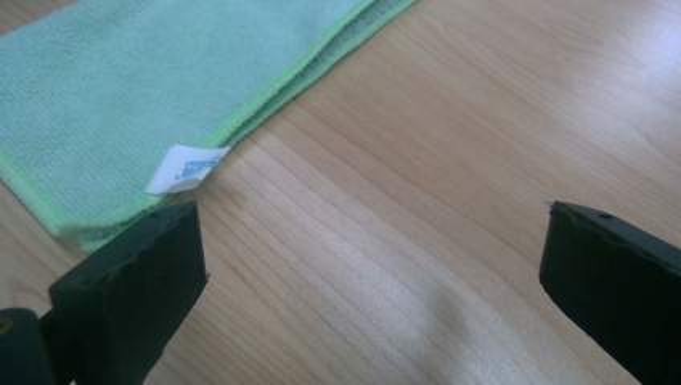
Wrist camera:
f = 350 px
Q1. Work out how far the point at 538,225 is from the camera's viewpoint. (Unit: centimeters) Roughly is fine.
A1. Estimated at 15 cm.

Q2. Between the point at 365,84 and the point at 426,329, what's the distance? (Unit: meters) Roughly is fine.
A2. I get 0.12 m.

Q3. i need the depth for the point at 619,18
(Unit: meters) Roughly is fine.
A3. It's roughly 0.22 m from the lens.

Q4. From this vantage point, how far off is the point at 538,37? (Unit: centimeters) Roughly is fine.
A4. 20 cm or so.

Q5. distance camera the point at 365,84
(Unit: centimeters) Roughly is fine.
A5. 18 cm from the camera.

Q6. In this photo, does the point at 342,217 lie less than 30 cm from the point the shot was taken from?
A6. Yep

